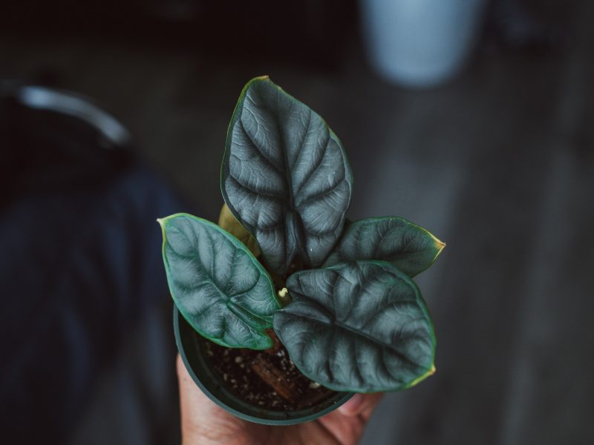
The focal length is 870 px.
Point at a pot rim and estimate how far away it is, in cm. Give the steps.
Position in the image: (244, 415)
Opposite edges: (177, 348), (312, 420)
Size in pixels = √((312 − 177)² + (420 − 348)²) = 153 px
Physical size ≈ 8.0 cm
Depth = focal length × physical size ÷ size in pixels = 870 × 8.0 ÷ 153 = 45.5 cm
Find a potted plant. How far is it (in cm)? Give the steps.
Position in the image: (295, 276)
Opposite edges: (250, 83), (324, 412)
Size in pixels = √((324 − 250)² + (412 − 83)²) = 337 px
Physical size ≈ 16.5 cm
Depth = focal length × physical size ÷ size in pixels = 870 × 16.5 ÷ 337 = 42.6 cm
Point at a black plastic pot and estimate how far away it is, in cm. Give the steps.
Position in the image: (225, 395)
Opposite edges: (177, 348), (308, 420)
Size in pixels = √((308 − 177)² + (420 − 348)²) = 149 px
Physical size ≈ 8.0 cm
Depth = focal length × physical size ÷ size in pixels = 870 × 8.0 ÷ 149 = 46.7 cm
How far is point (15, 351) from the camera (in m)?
0.687
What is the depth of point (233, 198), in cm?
42.5
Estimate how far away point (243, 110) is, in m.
0.413
